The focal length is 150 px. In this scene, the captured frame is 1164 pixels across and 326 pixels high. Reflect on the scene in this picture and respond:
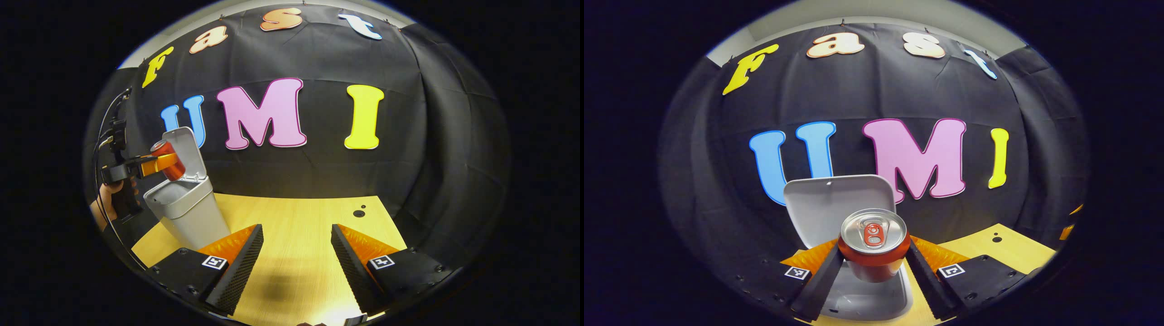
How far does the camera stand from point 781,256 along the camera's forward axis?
20.22 inches

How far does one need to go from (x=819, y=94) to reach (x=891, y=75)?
246 mm

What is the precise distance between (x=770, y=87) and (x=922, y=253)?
2.169 feet

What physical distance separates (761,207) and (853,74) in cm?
67.8

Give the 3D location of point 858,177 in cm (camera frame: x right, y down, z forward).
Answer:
(-2.4, 1.8, 21.2)

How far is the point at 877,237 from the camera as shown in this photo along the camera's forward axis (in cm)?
10.2

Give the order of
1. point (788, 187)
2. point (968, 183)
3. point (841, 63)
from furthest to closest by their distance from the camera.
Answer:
point (968, 183) → point (841, 63) → point (788, 187)

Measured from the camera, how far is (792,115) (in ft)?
1.303

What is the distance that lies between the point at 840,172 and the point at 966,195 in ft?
1.644

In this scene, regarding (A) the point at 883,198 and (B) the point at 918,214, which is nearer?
(A) the point at 883,198

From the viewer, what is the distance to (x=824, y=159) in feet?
1.421

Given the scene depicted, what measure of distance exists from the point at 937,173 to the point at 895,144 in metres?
0.187

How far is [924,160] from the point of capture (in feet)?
1.479

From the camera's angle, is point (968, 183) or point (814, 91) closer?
point (814, 91)

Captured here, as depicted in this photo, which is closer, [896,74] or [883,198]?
[883,198]

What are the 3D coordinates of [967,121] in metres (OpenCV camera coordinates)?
(0.340, -0.190, 0.425)

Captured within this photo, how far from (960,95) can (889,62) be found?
293 millimetres

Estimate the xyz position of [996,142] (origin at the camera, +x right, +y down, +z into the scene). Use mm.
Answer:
(523, -121, 447)

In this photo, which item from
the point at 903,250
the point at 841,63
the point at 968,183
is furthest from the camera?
the point at 968,183

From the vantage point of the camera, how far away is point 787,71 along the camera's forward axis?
0.354 metres

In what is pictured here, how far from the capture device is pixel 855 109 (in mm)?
411

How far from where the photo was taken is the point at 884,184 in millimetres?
217

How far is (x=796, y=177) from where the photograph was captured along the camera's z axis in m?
0.437
